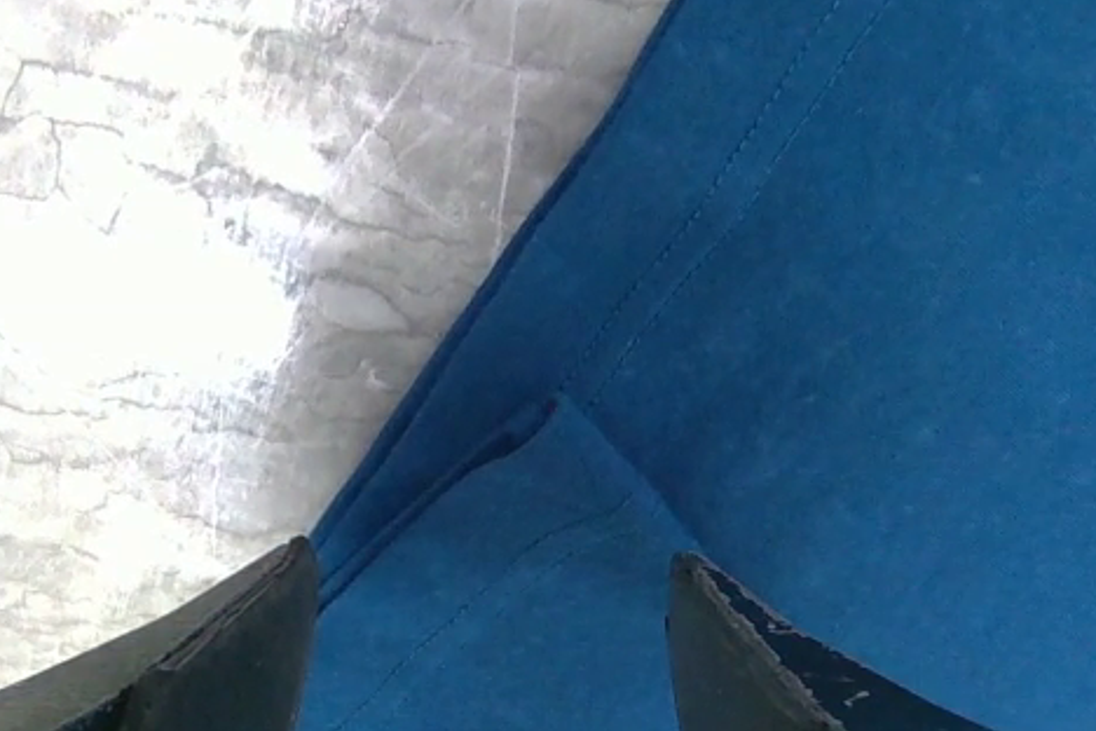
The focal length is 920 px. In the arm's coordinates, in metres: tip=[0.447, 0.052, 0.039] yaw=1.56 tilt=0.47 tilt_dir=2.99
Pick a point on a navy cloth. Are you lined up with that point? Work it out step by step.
Navy cloth: at (886, 315)
Spot straight below the gripper: (486, 516)
Gap right in the image ~ 0.069 m
Gap up in the image ~ 0.036 m
Image right, in the arm's axes = (cos(yaw), sin(yaw)) = (cos(1.56), sin(1.56)) = (0.011, 1.000)
Image up, in the arm's axes = (-sin(yaw), cos(yaw)) = (-1.000, 0.011)
Move = gap right * image right + gap up * image up = 0.069 * (0.011, 1.000) + 0.036 * (-1.000, 0.011) = (-0.035, 0.069) m
New position = tip + move = (0.447, 0.052) + (-0.035, 0.069) = (0.412, 0.121) m
Distance to move = sqrt((-0.035)**2 + 0.069**2) = 0.077 m
Lined up (within 0.02 m)? 0.077 >= 0.02, so no
